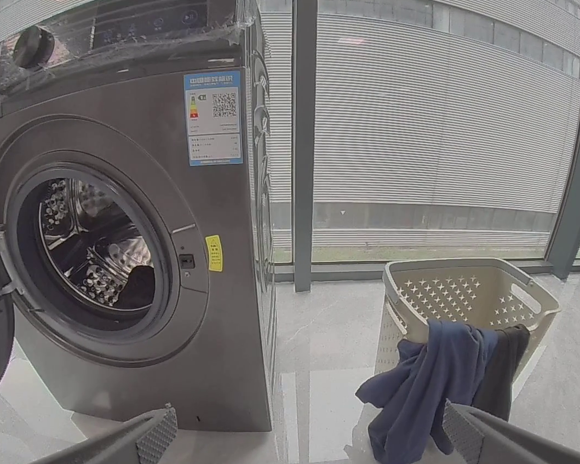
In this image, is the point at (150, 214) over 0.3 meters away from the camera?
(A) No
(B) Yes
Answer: (B) Yes
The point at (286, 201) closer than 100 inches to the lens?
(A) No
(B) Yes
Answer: (B) Yes
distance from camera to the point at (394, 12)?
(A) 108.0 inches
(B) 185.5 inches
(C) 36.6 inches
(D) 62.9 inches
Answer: (C) 36.6 inches
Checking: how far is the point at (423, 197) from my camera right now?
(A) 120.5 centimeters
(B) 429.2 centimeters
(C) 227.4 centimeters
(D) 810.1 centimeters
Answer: (A) 120.5 centimeters
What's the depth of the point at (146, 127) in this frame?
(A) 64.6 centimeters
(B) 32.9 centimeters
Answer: (B) 32.9 centimeters
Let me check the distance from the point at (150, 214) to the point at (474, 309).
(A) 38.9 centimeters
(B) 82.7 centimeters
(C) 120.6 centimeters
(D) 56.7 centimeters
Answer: (B) 82.7 centimeters
